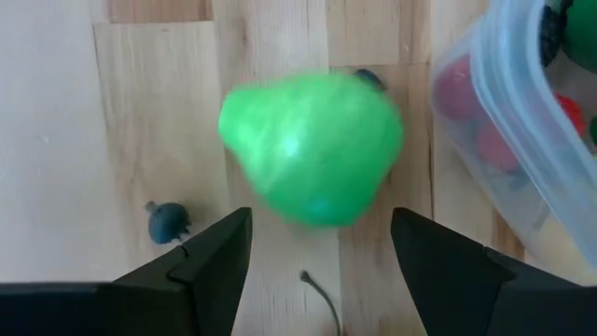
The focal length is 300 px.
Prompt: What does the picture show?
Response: A blurry bright green object sits between two black gripper fingers above a light wood surface, with a few small dark items nearby and a clear plastic container of colorful objects at the right.

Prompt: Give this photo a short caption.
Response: Gripper over a green object on wood

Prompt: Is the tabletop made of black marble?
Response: No, it looks like light wood.

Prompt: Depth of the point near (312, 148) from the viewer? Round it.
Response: Roughly 9 cm.

